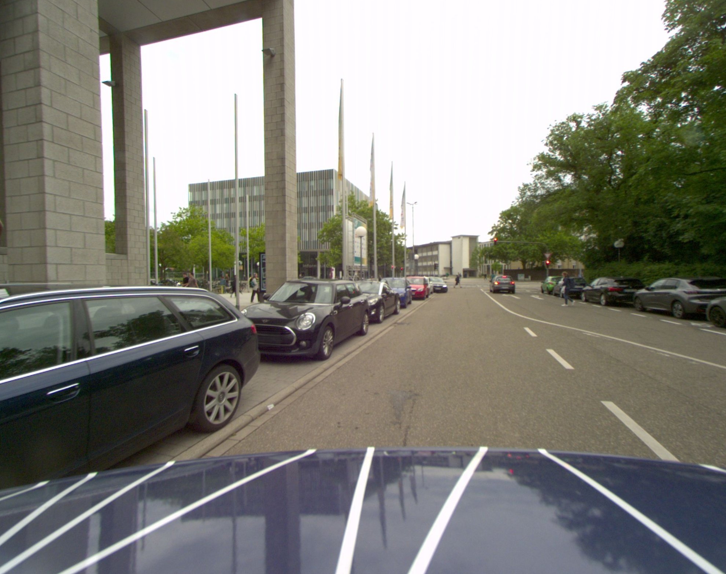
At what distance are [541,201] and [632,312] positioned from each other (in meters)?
17.5

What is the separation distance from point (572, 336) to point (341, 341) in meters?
6.21

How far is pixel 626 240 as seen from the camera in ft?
81.7

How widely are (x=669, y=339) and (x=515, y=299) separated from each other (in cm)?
1305

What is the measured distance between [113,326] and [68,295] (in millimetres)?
2110

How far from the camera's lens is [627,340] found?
8139 mm

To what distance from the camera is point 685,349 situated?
7.21 metres

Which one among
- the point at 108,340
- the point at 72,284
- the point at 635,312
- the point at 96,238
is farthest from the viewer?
the point at 635,312

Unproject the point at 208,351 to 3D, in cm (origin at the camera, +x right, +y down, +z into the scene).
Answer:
(-152, 63, 334)

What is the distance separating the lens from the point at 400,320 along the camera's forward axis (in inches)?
495

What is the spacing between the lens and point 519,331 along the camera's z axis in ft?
31.5

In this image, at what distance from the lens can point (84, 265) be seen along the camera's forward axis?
4.25 meters

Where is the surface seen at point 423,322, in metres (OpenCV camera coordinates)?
(2.19, 1.27, 11.88)

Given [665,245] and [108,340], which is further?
[665,245]

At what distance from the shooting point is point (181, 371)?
2.91 m

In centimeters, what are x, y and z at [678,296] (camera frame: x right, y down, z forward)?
(1081, 32, 1115)

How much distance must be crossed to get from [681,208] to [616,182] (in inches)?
536

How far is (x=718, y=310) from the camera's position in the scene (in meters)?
9.44

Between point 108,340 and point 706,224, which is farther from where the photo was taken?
point 706,224

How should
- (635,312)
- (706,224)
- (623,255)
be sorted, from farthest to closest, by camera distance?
(623,255) > (635,312) > (706,224)

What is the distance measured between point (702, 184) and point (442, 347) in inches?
811

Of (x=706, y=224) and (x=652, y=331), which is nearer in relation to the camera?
(x=652, y=331)

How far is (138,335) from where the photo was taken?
10.3 ft
